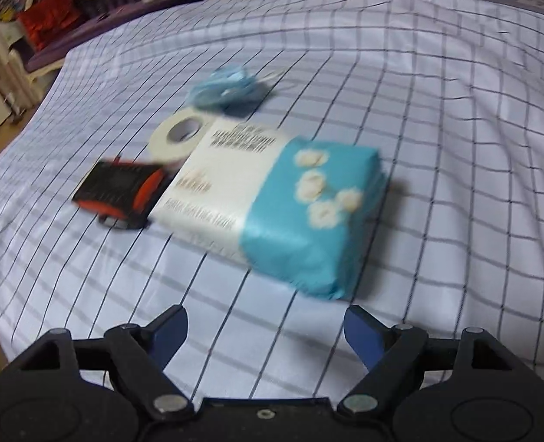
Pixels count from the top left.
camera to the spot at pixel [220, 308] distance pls Around 236 millimeters
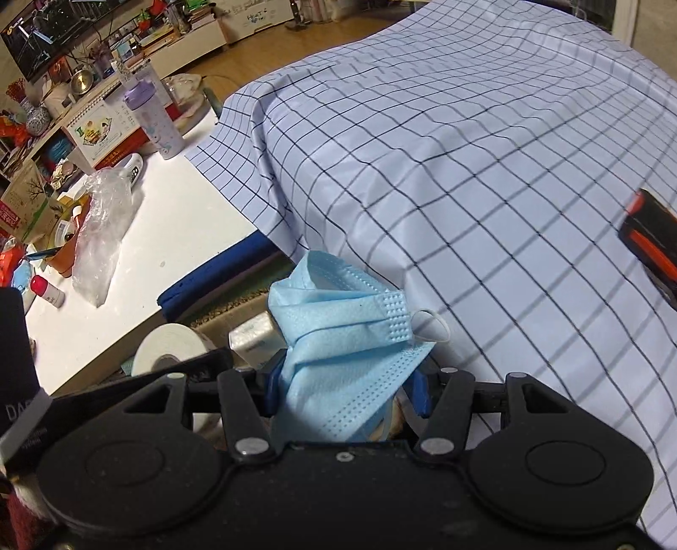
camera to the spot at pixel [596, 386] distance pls Around 166 millimeters
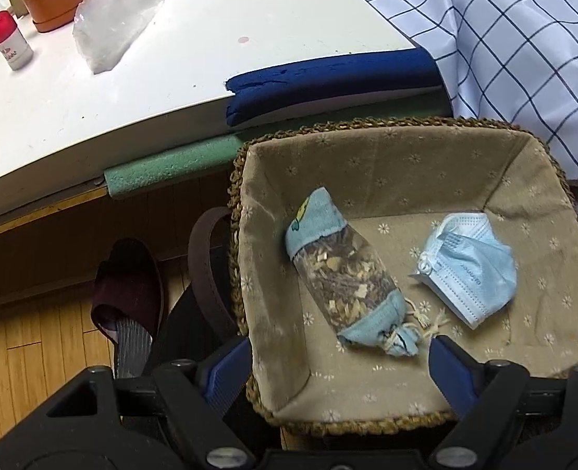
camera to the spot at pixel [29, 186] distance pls Around 341 millimeters
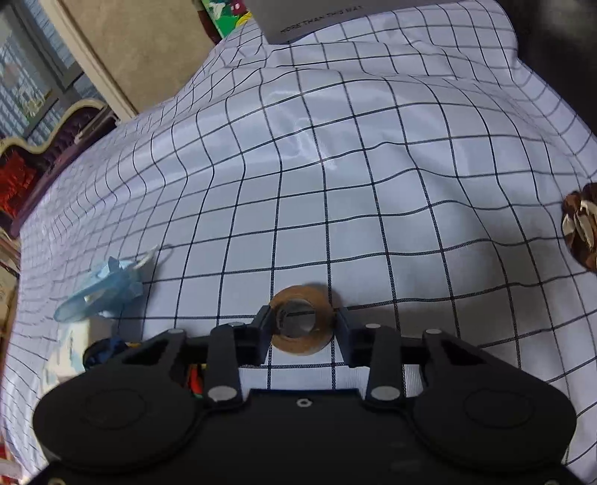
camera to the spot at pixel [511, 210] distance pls Around 181 millimeters
